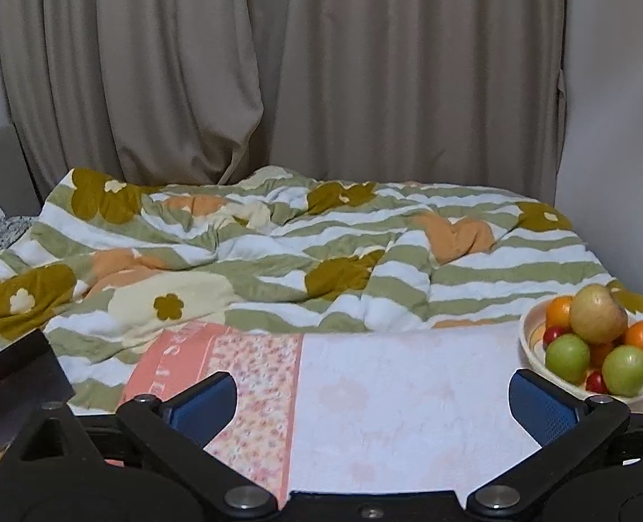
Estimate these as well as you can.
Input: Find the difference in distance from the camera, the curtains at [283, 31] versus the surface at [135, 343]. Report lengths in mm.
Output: Roughly 497 mm
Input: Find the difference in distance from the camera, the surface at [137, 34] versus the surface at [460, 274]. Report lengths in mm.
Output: Roughly 235 mm
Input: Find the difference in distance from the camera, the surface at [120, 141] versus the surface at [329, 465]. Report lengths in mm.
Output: Roughly 1019 mm
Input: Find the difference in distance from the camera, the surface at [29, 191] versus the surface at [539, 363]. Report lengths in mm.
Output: Roughly 1008 mm
